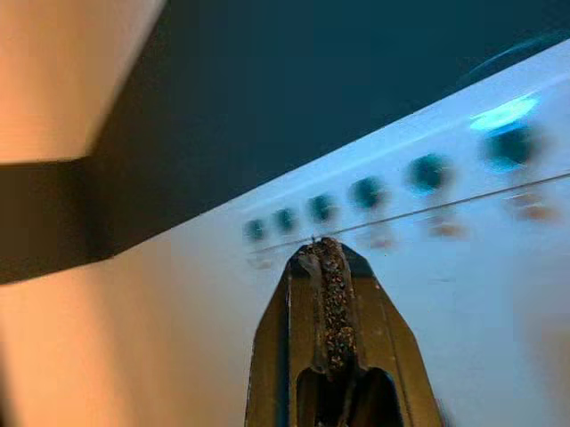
By my estimate, the hooks at (367, 191) are 8.0 inches from the camera.
The vector from point (322, 190) to point (548, 82) has a length of 4.9 inches.
The depth of point (548, 82) is 5.2 inches.
Looking through the camera, point (322, 190) is about 8.9 inches away.
Of point (523, 118) and point (397, 213), the one with the larger depth is point (397, 213).
Looking at point (463, 84) and point (278, 302), the one further back is point (463, 84).
